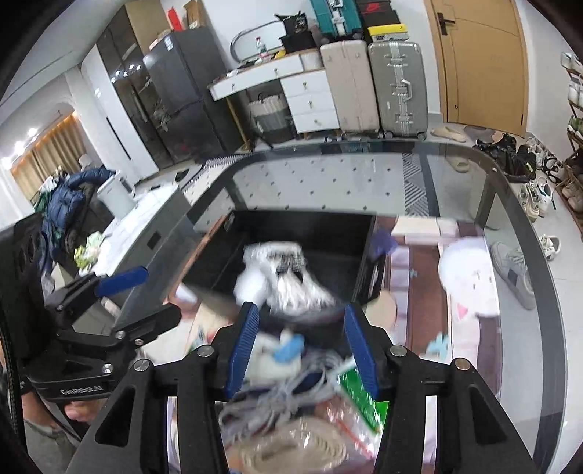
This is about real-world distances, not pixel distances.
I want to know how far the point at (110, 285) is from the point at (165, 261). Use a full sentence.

Between the point at (110, 285) and the point at (165, 261), the distance is 26.2 centimetres.

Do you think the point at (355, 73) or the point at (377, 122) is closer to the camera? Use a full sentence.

Between the point at (355, 73) and the point at (377, 122), the one that comes first in depth is the point at (355, 73).

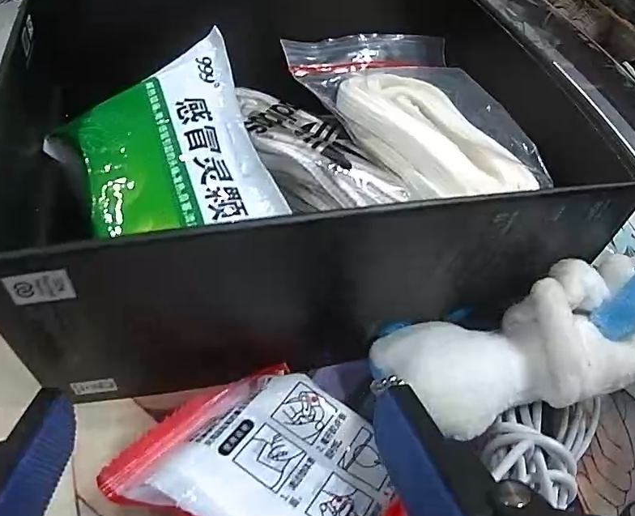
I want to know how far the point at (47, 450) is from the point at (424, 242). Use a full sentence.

Between the point at (47, 450) and the point at (424, 242), the distance is 9.0 centimetres.

